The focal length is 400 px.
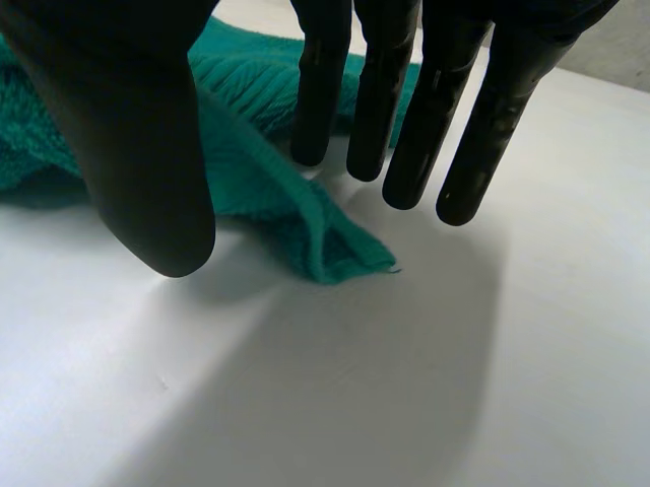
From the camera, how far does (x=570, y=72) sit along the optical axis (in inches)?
20.93

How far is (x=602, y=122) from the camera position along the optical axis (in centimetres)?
42.9

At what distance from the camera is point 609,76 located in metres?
0.54
